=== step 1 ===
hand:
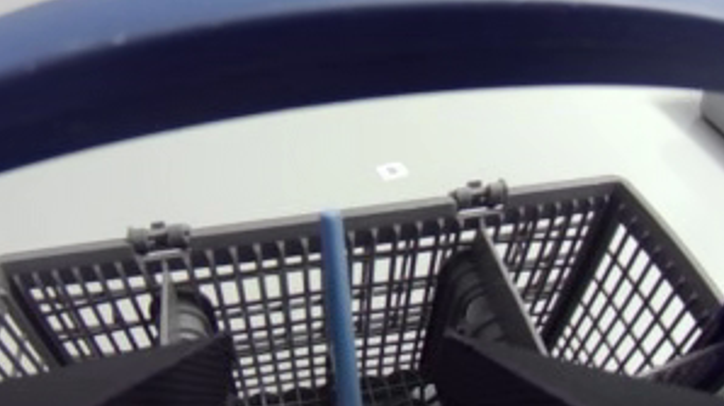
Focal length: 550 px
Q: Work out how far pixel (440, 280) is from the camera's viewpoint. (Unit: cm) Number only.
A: 19.3
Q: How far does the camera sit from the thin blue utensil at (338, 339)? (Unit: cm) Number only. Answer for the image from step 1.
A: 10.1
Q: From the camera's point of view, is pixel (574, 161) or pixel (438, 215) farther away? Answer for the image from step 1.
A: pixel (574, 161)
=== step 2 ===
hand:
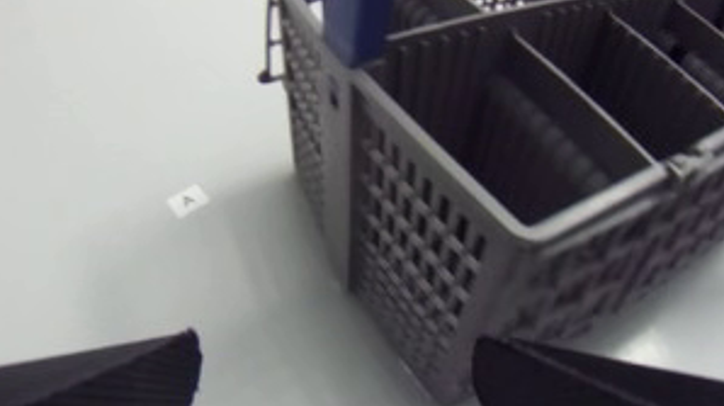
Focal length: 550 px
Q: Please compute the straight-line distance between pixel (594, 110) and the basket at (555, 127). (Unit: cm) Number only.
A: 1.8
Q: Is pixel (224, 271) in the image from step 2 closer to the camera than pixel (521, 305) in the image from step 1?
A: No.
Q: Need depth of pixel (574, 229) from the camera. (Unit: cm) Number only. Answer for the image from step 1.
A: 19.4
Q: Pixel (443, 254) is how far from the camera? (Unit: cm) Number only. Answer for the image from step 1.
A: 18.7
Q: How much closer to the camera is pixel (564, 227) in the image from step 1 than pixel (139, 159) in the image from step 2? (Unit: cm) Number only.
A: 8.9
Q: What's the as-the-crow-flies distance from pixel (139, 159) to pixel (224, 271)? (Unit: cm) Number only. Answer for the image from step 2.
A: 9.0
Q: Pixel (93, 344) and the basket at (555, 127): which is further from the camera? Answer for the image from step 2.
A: pixel (93, 344)
